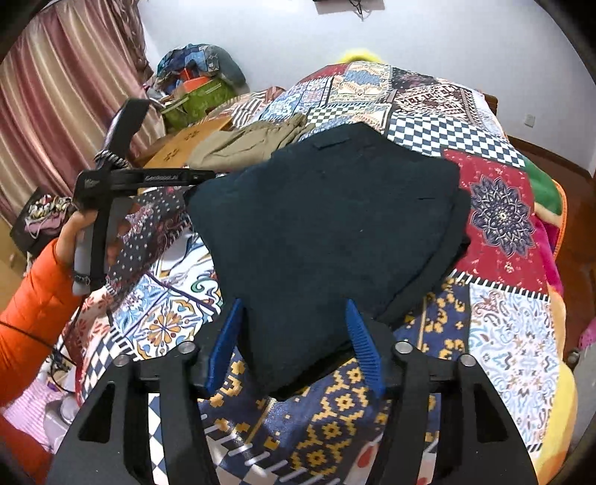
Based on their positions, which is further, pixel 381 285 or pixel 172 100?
pixel 172 100

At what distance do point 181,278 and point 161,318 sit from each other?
0.155 ft

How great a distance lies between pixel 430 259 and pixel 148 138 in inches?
76.17

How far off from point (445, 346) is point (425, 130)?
321 mm

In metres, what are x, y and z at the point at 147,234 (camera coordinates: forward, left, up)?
(0.329, 0.238, 0.024)

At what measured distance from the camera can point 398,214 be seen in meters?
0.166

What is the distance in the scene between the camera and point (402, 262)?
141 mm

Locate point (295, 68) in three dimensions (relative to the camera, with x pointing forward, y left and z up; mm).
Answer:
(1246, -25, 1251)

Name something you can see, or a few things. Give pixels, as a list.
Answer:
- patchwork bedspread (507, 335)

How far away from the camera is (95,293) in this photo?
0.922 feet

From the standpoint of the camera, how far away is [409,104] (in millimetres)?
362

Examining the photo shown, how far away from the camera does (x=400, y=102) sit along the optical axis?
37.4cm

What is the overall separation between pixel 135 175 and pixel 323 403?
0.231 meters

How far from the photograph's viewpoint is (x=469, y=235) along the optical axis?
196mm

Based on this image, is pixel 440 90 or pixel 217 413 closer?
pixel 217 413

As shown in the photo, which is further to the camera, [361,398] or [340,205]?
[340,205]

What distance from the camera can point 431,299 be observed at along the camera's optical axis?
0.160 metres

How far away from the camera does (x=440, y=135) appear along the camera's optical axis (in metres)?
0.280
